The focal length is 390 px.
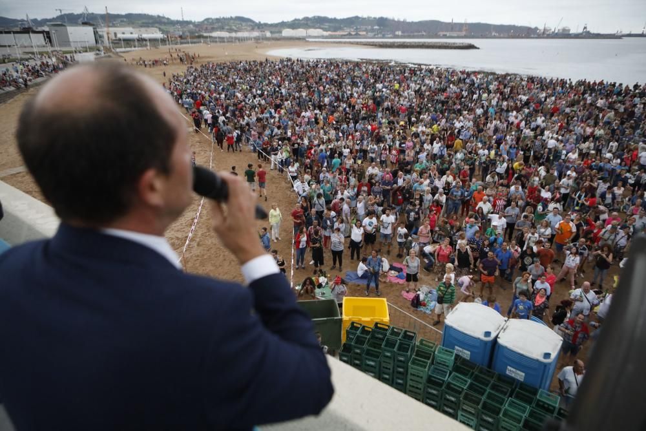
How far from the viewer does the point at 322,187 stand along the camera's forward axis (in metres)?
14.4

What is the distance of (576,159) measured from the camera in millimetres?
16031

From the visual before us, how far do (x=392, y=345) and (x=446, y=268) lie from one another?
285 cm

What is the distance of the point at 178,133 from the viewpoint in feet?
3.13

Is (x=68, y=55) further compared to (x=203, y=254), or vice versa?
(x=68, y=55)

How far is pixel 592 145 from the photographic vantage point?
19547 millimetres

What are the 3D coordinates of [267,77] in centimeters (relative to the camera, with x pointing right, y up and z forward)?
(-637, 1576, 4416)

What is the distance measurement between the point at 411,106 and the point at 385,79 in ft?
47.9

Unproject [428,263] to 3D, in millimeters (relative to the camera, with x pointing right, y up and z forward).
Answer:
(3156, -1448, 11578)

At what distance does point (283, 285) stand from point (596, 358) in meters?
0.75

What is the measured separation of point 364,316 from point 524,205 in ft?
24.8

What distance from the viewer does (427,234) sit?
38.9 feet

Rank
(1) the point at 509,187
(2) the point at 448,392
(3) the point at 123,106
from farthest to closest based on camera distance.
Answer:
(1) the point at 509,187 > (2) the point at 448,392 > (3) the point at 123,106

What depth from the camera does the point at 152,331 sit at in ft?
2.58

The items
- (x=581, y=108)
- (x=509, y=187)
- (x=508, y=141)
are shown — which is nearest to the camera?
(x=509, y=187)

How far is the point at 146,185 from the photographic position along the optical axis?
896mm

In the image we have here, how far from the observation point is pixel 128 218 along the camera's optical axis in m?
0.91

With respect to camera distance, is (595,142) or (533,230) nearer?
(533,230)

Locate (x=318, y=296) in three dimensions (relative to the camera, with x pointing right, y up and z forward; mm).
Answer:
(-121, -2025, 9641)

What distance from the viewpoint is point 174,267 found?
0.93 meters

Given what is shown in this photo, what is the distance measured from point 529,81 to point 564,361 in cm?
3678

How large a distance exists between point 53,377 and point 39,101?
582mm
